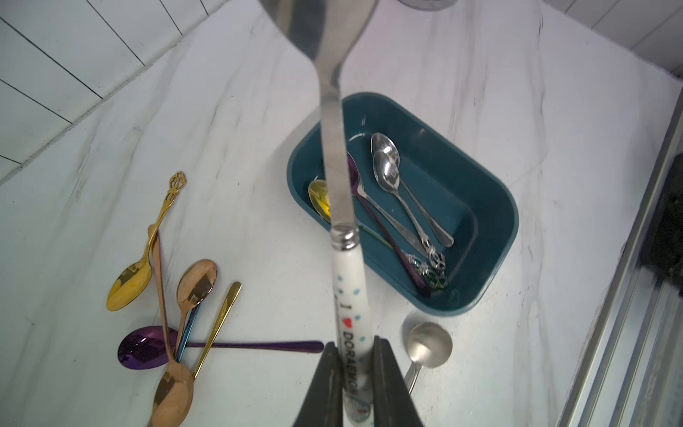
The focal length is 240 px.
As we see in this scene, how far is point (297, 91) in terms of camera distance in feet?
1.15

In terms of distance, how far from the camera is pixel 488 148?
35.0 cm

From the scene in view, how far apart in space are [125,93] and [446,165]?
1.470ft

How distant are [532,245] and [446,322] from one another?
153mm

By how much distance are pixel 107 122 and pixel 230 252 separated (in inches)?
9.58

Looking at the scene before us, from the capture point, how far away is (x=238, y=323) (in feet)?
0.89

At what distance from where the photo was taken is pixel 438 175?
322 mm

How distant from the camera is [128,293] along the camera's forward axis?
0.853 feet

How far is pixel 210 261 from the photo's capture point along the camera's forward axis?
28.0 cm

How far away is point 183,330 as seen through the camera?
0.861 feet

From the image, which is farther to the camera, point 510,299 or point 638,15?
point 638,15

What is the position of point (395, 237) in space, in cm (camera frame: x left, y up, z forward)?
(-5.3, -2.7, 30.5)

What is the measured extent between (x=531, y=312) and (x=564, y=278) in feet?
0.21

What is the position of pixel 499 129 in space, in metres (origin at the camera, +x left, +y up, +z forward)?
(-0.217, 0.119, 0.359)

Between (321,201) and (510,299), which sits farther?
(510,299)

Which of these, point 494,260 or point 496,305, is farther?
point 496,305

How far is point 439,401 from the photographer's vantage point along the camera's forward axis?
26.6 centimetres

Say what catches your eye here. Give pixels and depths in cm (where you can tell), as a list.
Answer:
- box [491, 206]: 28.2 cm
- white-handled spoon [334, 155]
